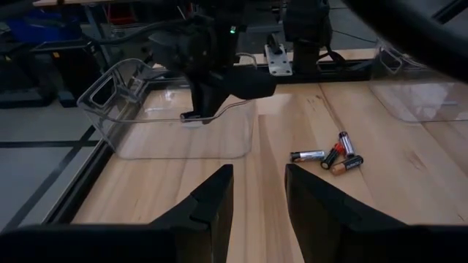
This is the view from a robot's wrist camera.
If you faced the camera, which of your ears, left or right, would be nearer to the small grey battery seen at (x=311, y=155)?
left
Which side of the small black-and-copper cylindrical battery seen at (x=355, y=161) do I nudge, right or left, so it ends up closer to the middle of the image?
right
